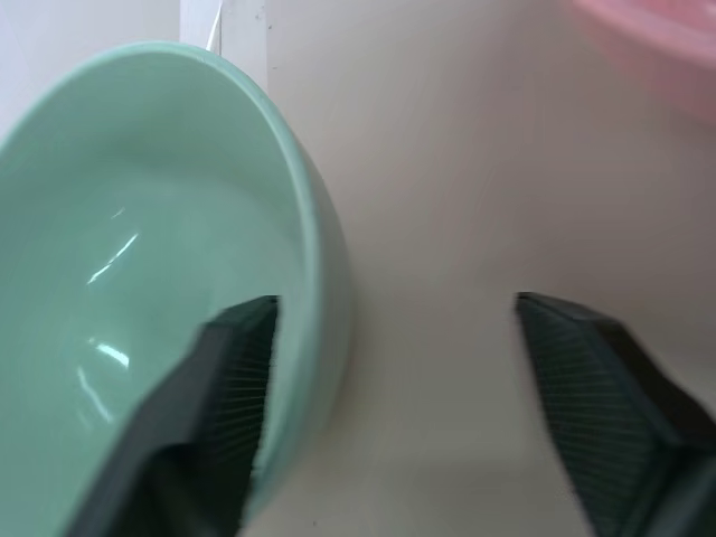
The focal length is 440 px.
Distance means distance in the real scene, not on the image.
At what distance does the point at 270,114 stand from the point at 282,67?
0.308 ft

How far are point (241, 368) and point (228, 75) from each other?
0.064 m

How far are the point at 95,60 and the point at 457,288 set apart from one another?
108 millimetres

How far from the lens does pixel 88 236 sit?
0.490 ft

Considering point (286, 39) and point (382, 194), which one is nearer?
point (382, 194)

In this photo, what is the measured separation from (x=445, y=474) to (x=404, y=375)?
26mm

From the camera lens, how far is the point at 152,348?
0.501 ft

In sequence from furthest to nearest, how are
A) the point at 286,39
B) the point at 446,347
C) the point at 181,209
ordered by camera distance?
the point at 286,39 → the point at 181,209 → the point at 446,347

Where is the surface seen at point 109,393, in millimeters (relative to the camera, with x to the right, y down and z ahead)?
(-86, 42, 150)

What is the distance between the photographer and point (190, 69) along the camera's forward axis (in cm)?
9.9

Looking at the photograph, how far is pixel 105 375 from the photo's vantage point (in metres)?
0.152

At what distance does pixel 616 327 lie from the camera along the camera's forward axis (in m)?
0.074

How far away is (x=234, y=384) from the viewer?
0.070m

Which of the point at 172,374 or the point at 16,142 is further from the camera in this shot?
the point at 16,142

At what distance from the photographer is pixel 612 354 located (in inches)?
2.77

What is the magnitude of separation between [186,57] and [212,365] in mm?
71

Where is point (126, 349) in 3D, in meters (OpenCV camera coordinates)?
(-0.081, 0.028, 0.154)

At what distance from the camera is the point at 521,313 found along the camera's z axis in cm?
10.1

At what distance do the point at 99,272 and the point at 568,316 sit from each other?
14.9 cm

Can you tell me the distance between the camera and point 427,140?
0.134 m

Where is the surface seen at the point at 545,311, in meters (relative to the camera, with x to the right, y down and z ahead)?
(0.038, 0.008, 0.088)

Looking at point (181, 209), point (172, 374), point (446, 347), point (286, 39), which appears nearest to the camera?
point (172, 374)

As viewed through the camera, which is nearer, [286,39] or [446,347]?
[446,347]
